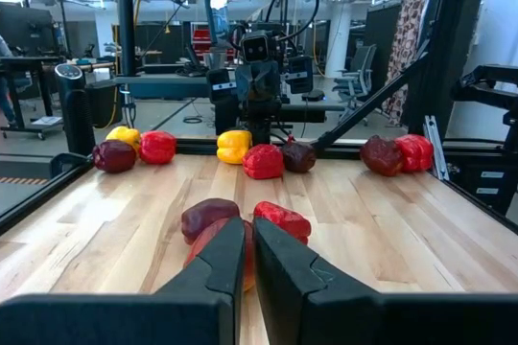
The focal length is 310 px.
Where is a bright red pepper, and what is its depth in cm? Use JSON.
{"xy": [280, 216], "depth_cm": 37.0}
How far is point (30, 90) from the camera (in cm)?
403.1
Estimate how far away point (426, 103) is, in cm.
67.3
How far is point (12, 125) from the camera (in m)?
3.450
